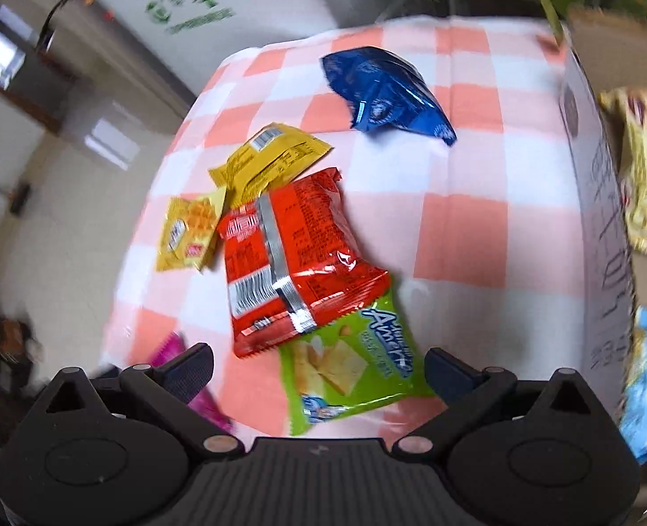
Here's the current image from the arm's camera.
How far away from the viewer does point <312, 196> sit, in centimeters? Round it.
19

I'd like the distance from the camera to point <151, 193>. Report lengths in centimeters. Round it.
32

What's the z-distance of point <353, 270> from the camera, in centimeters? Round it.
17

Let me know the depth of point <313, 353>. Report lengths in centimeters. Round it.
18

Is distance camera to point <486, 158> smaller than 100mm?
no

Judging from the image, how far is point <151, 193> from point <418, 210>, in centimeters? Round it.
28

